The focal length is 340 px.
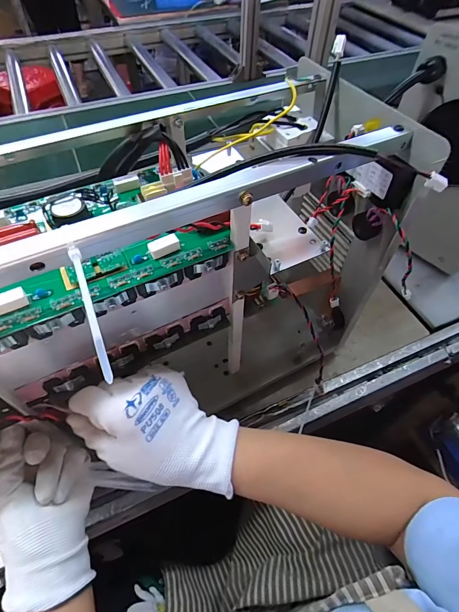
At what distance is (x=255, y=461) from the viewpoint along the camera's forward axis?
10.98 inches

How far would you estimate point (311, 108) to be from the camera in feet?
1.168

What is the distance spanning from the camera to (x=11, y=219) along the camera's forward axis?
10.64 inches

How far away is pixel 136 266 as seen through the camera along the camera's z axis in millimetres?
249

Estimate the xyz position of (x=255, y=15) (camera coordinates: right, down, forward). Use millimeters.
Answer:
(72, -823, 956)

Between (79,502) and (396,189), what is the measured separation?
39.5 cm

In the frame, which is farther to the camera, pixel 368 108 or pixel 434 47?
pixel 434 47

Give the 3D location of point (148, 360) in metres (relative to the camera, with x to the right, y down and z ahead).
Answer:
(-0.079, 0.053, 0.330)

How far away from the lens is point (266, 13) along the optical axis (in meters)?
1.589

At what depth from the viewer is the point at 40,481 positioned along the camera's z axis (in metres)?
0.290

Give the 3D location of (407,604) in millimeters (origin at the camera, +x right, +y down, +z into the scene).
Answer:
(124, 207, 234)

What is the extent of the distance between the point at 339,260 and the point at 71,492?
0.374 metres

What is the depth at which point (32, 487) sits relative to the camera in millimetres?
288

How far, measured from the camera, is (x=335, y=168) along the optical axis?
260 millimetres

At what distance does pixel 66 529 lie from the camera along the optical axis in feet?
0.950

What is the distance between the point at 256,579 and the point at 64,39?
1.829 metres

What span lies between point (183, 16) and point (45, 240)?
71.15 inches

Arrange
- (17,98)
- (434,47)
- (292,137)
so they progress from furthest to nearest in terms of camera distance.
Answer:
(17,98) > (434,47) > (292,137)

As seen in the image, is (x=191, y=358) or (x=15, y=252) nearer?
(x=15, y=252)

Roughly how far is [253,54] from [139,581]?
1.289 metres

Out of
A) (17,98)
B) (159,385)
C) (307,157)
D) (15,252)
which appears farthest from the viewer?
(17,98)

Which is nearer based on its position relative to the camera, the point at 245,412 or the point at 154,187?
the point at 154,187

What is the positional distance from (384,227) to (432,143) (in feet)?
0.283
